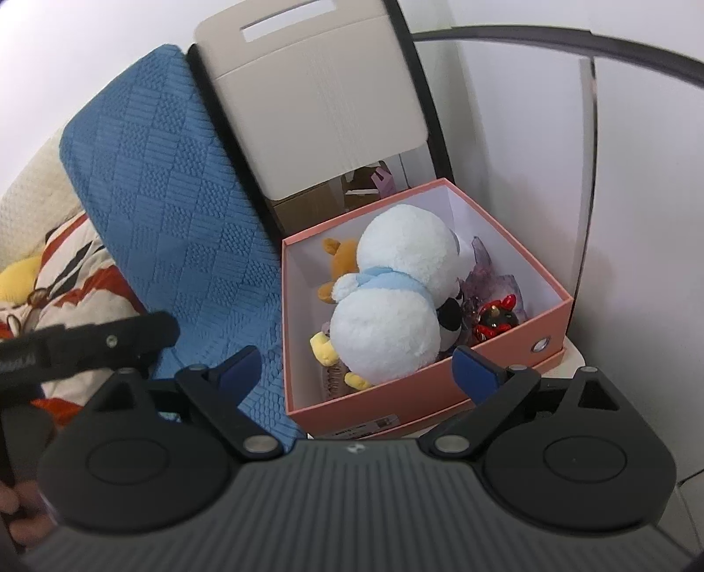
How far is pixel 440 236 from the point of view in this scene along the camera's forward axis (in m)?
0.363

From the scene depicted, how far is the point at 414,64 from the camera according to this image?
0.470 meters

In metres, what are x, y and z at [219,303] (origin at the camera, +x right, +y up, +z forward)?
(-0.268, -0.046, 0.610)

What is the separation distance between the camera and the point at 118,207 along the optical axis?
49.8 cm

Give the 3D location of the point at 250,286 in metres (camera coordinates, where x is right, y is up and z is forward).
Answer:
(-0.203, -0.012, 0.613)

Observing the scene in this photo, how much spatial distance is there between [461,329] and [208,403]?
1.151 feet

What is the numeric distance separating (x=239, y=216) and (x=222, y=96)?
0.671 feet

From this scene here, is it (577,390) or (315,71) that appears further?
(315,71)

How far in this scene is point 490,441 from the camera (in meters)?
0.063

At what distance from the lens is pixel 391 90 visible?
495 mm

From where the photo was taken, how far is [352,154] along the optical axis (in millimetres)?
537

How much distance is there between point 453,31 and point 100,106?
625mm

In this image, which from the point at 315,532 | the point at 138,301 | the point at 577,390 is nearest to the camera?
the point at 315,532

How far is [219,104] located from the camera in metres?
0.444

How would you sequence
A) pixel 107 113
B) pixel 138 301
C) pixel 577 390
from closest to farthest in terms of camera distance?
pixel 577 390 < pixel 107 113 < pixel 138 301

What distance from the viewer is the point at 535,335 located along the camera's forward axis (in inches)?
11.41

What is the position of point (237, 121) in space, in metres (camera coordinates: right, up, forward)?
(-0.189, 0.250, 0.462)

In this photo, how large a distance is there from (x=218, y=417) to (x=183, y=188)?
540 mm

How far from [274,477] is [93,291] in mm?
733

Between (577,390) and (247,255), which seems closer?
(577,390)

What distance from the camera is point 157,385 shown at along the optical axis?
0.260 feet
